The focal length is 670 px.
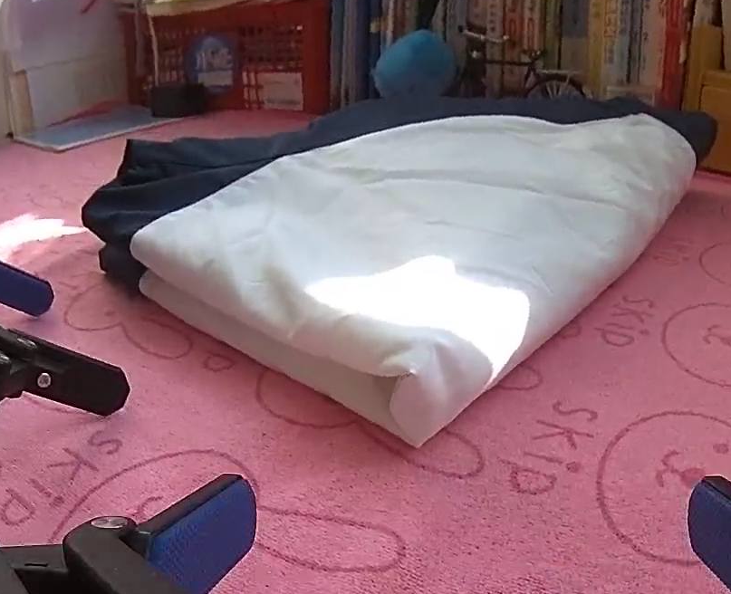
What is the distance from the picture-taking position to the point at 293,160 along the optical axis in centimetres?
36.2

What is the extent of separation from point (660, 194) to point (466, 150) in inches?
4.35

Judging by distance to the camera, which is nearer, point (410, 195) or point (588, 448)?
point (588, 448)

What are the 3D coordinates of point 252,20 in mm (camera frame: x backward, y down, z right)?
(-718, -310, -136)

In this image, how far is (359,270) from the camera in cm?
25.8

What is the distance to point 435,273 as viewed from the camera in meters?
0.248

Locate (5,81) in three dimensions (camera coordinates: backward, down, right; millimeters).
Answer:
(-753, -273, -469)

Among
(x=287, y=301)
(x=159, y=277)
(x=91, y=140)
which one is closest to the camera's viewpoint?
(x=287, y=301)

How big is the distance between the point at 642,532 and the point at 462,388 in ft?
0.240

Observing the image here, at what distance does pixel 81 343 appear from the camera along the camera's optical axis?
0.967 ft

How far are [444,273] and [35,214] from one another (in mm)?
370

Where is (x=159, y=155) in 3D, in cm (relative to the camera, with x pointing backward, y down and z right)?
(-34.7, -7.5, -11.1)

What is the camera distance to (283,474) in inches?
8.49

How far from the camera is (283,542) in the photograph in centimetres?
18.8

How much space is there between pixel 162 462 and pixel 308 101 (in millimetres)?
553

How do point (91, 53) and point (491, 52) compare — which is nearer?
point (491, 52)

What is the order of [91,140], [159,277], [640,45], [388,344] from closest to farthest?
[388,344] → [159,277] → [640,45] → [91,140]

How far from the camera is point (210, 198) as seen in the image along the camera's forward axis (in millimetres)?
332

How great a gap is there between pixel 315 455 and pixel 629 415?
0.114 m

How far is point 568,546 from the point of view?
0.179m

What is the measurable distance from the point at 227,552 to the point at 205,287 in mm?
173

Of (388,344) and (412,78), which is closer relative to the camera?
(388,344)

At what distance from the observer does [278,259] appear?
26.9 cm
